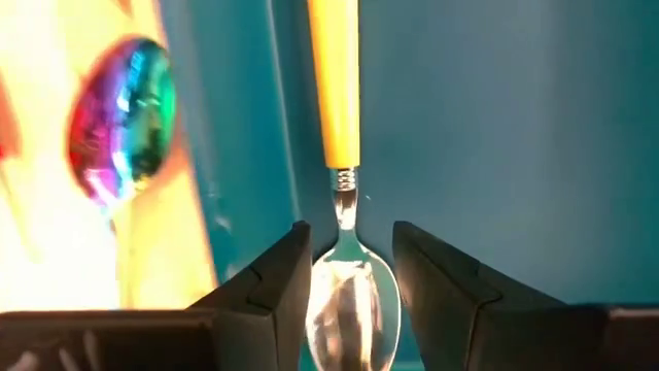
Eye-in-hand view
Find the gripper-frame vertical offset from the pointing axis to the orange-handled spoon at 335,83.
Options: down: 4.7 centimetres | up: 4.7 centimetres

up: 4.7 centimetres

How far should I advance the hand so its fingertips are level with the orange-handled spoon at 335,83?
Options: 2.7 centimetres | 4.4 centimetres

2.7 centimetres

